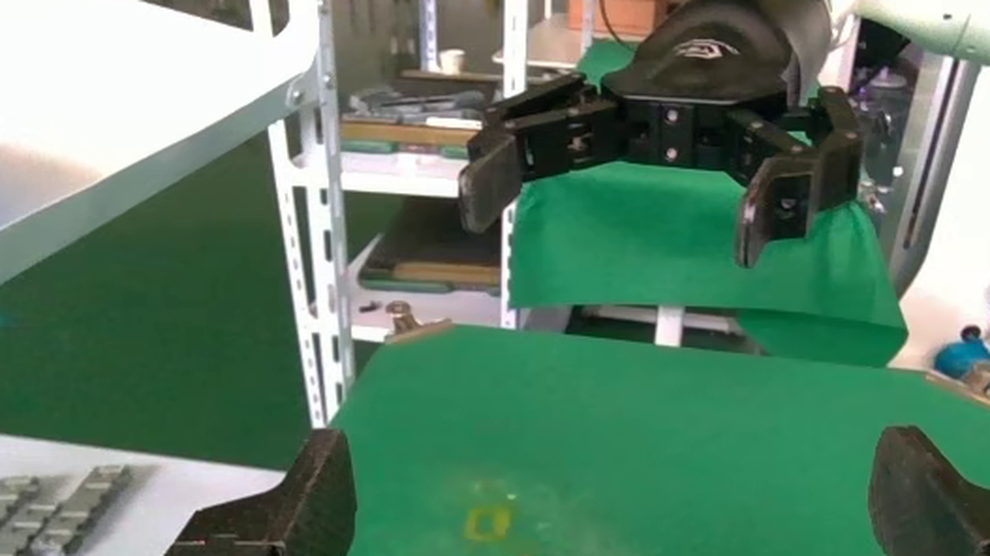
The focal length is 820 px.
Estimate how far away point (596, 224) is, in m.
1.36
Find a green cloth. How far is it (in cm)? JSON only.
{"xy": [624, 224], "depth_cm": 135.6}
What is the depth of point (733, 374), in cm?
79.3
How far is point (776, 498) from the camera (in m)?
0.64
